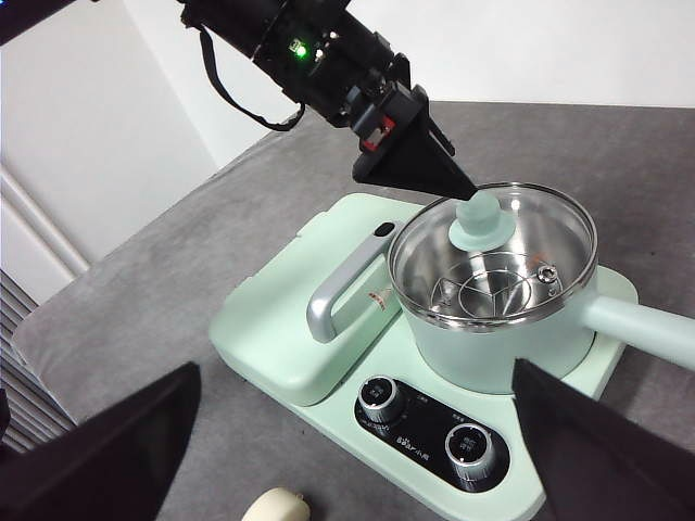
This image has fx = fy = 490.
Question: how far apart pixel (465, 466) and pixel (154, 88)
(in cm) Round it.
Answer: Straight line: 146 cm.

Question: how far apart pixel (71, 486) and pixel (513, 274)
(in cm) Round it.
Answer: Straight line: 35 cm.

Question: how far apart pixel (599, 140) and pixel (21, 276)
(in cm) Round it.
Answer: Straight line: 142 cm.

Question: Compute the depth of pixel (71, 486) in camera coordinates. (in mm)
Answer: The depth is 75 mm.

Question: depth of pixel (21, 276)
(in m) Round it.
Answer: Roughly 1.33 m.

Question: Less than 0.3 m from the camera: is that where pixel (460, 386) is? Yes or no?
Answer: no

